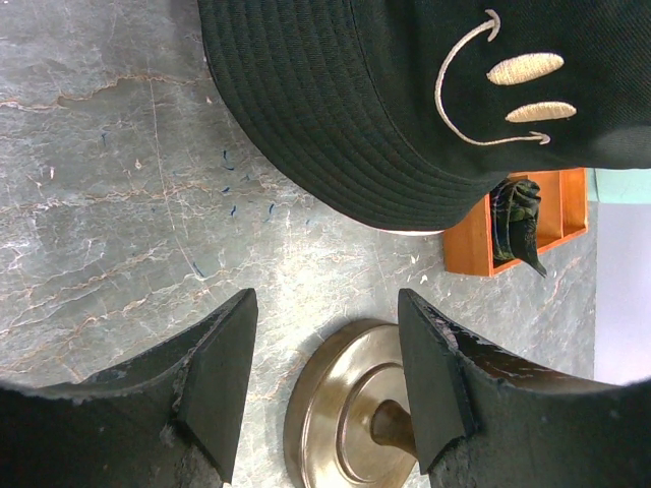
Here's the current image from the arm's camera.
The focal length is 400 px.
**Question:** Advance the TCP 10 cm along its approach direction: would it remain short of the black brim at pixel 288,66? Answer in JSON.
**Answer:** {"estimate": false}

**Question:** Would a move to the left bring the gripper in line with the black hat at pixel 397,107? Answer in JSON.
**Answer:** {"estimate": false}

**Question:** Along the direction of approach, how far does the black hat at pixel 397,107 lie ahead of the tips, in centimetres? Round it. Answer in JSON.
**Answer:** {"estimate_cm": 6}

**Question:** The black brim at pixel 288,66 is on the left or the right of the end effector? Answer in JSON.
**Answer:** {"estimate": "left"}

